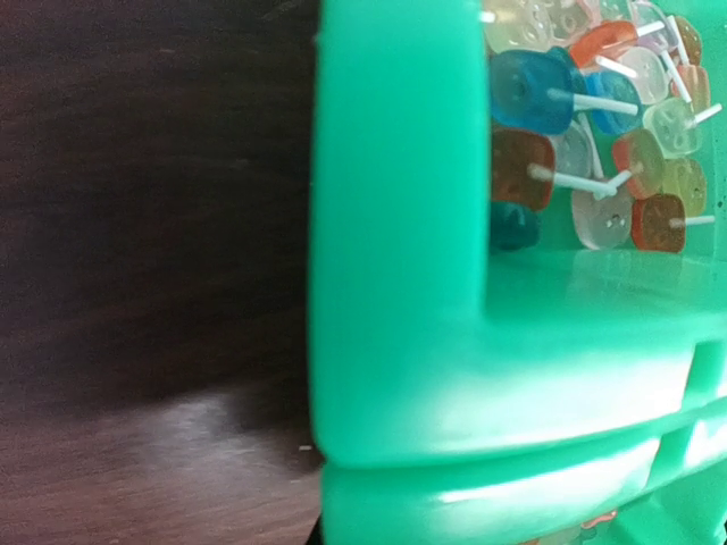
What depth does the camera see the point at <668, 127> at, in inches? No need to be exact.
about 4 inches
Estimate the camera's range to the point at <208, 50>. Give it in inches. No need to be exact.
about 4 inches
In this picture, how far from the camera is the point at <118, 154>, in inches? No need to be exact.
about 4 inches
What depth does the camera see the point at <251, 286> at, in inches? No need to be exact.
about 5 inches
